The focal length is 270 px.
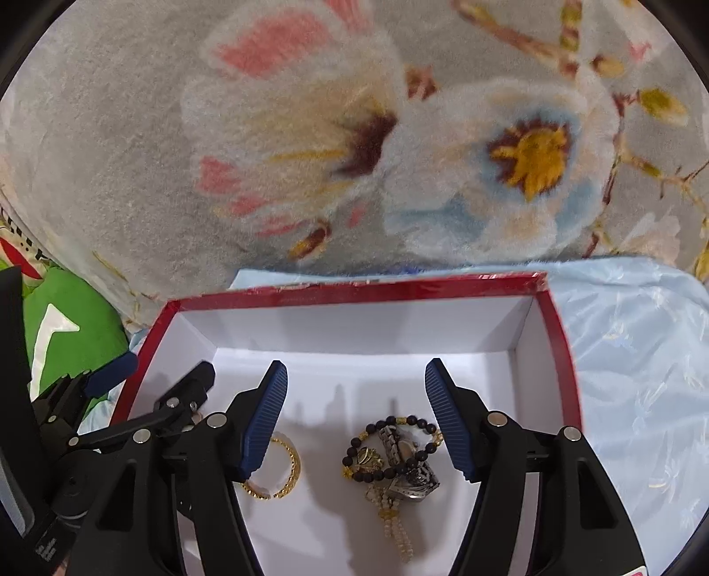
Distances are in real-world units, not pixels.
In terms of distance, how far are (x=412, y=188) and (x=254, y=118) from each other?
0.403 feet

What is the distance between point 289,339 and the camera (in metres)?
0.240

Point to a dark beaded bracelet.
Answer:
(390, 448)

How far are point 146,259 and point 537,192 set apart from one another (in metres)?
0.399

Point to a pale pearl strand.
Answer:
(395,523)

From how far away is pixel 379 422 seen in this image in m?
0.189

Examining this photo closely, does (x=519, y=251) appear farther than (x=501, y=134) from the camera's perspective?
Yes

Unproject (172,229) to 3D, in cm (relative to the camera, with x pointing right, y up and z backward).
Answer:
(-18.3, 6.8, -22.4)

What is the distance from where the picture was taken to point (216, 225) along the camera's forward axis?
0.223m

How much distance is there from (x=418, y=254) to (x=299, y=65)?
189 mm

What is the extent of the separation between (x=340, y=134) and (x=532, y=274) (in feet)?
0.478

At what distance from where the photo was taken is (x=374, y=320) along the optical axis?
19.3 cm

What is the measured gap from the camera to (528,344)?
6.22 inches

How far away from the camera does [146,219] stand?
210 mm

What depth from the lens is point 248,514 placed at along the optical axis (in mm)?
162

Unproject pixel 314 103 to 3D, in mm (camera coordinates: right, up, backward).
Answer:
(-25, 118, -136)

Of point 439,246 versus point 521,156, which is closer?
point 521,156

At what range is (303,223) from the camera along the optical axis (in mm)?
219

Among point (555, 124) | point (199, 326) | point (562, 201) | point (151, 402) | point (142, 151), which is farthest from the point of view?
point (199, 326)
